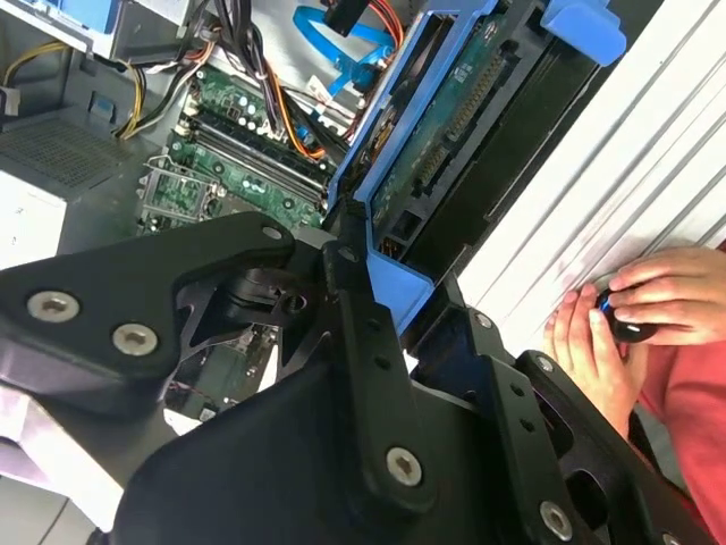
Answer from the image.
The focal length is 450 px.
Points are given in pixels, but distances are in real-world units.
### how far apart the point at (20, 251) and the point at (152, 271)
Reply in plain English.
I get 0.33 metres.

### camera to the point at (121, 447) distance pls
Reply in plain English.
Estimated at 0.06 metres.

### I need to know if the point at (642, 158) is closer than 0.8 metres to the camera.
yes

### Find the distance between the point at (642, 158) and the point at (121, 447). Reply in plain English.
It's about 0.49 metres.

